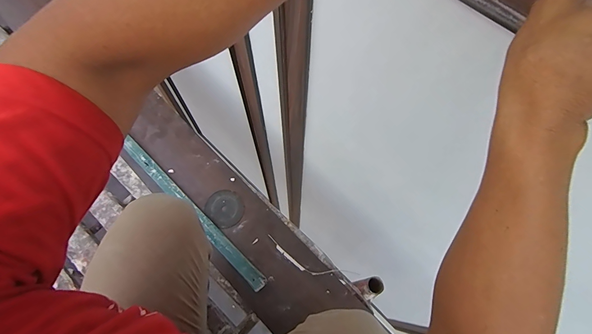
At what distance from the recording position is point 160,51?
0.217 m

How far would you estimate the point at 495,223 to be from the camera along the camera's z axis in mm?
237

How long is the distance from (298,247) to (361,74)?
525 millimetres

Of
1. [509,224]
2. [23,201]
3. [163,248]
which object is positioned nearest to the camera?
[23,201]

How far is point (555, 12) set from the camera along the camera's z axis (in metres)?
0.196

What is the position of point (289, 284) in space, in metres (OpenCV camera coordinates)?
(-0.017, 0.287, 0.764)

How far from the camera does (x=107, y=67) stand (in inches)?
8.34

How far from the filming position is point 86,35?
0.199m

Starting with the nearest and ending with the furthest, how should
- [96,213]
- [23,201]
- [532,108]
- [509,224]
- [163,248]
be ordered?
[23,201] < [532,108] < [509,224] < [163,248] < [96,213]

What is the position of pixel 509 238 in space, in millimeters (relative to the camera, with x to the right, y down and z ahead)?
(158, 52, 231)

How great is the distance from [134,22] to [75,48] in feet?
0.138

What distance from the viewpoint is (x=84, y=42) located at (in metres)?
0.200

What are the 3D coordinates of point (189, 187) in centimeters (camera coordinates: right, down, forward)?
(-28.7, 5.4, 84.5)

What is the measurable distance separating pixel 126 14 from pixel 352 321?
0.463 metres

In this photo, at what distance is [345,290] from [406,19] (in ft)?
2.371

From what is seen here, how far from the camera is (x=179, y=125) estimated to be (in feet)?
3.012

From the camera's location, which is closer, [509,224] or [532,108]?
[532,108]

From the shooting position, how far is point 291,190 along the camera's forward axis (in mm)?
1299

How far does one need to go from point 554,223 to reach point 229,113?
1.496 metres

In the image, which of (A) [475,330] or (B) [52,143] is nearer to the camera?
(B) [52,143]

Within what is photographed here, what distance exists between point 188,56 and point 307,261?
64.2 centimetres

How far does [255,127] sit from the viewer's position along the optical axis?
1.270 meters

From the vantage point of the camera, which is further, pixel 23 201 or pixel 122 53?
pixel 122 53
